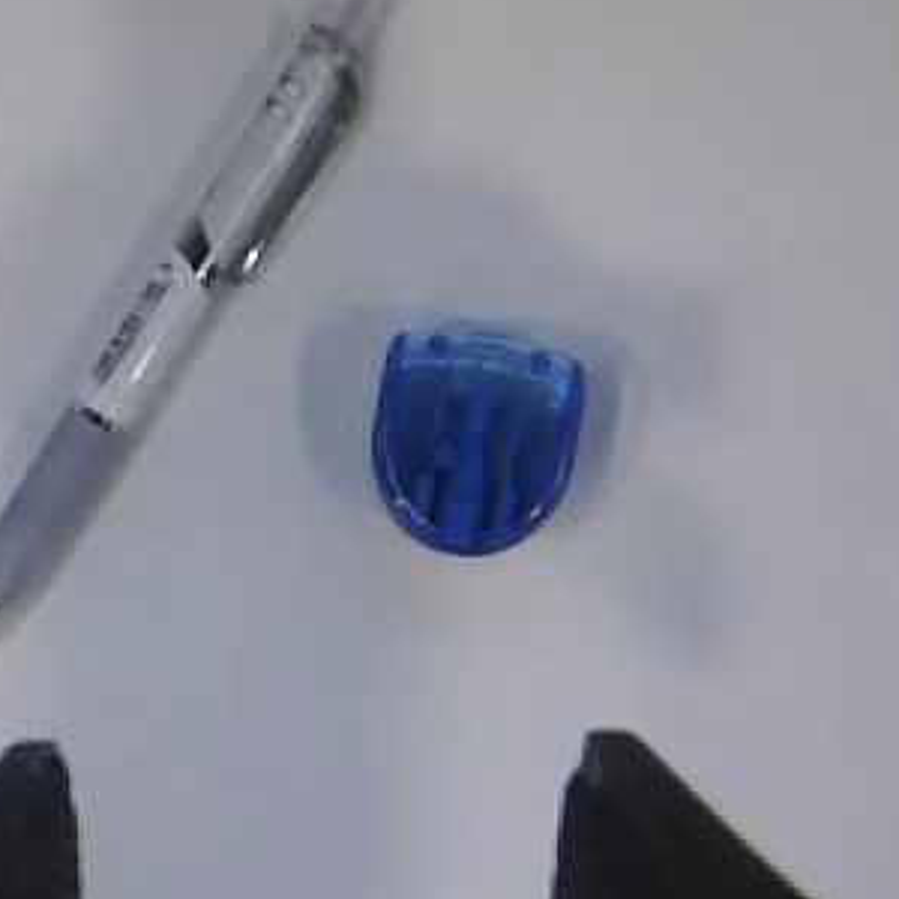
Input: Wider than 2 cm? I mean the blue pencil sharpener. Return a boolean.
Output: True
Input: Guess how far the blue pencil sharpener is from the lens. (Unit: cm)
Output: 25.9 cm.
